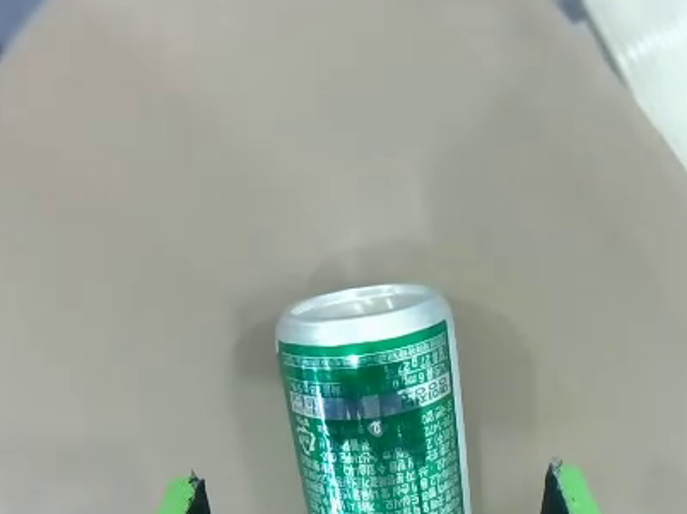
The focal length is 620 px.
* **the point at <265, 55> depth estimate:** 207mm
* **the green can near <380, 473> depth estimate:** 172mm
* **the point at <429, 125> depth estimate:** 203mm
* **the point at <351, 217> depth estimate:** 211mm
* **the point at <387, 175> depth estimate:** 207mm
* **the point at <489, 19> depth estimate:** 196mm
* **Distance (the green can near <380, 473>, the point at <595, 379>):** 89mm
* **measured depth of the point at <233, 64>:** 209mm
